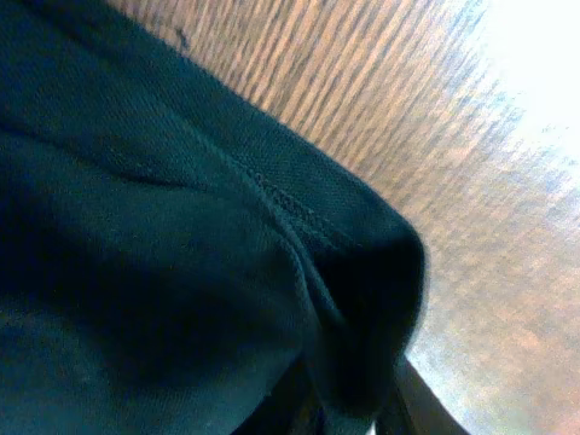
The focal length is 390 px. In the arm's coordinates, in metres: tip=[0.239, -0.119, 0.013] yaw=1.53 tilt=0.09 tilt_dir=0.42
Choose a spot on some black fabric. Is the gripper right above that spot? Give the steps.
Black fabric: at (196, 266)
Where the gripper would land: (346, 318)
Gap right in the picture ≈ -0.040 m
Gap up in the picture ≈ 0.013 m
Picture right, in the arm's axes = (cos(yaw), sin(yaw)) = (cos(1.53), sin(1.53)) = (0.041, 0.999)
Picture up, in the arm's axes = (-sin(yaw), cos(yaw)) = (-0.999, 0.041)
Move = gap right × picture right + gap up × picture up = -0.040 × (0.041, 0.999) + 0.013 × (-0.999, 0.041) = (-0.015, -0.039) m
Target = tip + move = (0.239, -0.119) + (-0.015, -0.039) = (0.224, -0.158) m
Length of the move = √((-0.015)² + (-0.039)²) = 0.042 m
Lined up (within 0.02 m)? 0.042 ≥ 0.02, so no
